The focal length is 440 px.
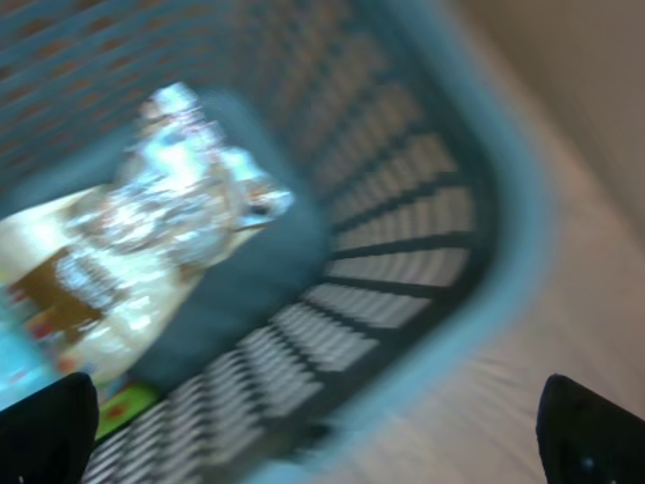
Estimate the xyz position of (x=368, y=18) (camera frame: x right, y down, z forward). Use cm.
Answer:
(2.4, -11.8, 23.1)

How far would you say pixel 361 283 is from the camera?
1.108ft

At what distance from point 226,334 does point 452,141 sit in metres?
0.283

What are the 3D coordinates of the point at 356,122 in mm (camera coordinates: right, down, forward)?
(23, -80, 295)

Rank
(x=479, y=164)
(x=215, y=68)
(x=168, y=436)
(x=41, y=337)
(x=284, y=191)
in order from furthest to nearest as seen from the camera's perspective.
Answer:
(x=284, y=191) → (x=215, y=68) → (x=41, y=337) → (x=168, y=436) → (x=479, y=164)

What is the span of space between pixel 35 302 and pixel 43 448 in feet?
1.140

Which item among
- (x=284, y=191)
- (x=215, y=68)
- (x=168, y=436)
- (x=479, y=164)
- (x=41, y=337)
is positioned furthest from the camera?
(x=284, y=191)

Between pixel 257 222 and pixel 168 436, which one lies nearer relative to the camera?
pixel 168 436

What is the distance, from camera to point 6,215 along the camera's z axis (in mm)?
384

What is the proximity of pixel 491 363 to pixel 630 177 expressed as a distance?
283 millimetres

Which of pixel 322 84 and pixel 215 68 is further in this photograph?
pixel 215 68

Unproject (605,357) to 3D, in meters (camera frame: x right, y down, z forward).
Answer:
(0.341, 0.140, 0.533)

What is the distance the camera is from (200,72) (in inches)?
15.83

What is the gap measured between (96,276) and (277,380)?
206 millimetres

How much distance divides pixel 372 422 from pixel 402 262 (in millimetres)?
132

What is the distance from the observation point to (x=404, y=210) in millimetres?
296

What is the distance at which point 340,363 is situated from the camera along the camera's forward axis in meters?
0.231

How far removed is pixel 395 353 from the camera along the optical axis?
202 mm

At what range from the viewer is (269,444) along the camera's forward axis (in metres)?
0.193

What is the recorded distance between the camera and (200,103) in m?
0.437

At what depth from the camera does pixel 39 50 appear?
271 mm

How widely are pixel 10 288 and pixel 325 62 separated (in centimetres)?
32.1

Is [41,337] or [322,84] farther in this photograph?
[41,337]
